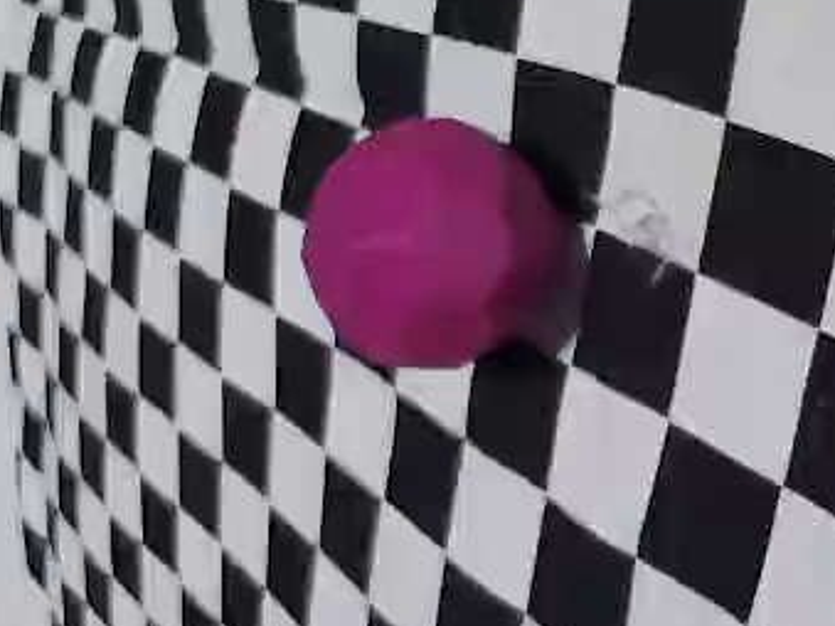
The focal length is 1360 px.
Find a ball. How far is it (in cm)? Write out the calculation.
Pixel: (439, 240)
Endpoints: (320, 304), (540, 183)
Size in pixels = √((540 − 320)² + (304 − 183)²) = 251 px
True size ≈ 3.3 cm
Depth = focal length × true size / size in pixels = 1360 × 3.3 / 251 = 17.9 cm
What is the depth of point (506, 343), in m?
0.20
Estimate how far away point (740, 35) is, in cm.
15.5
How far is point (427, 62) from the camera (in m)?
0.20
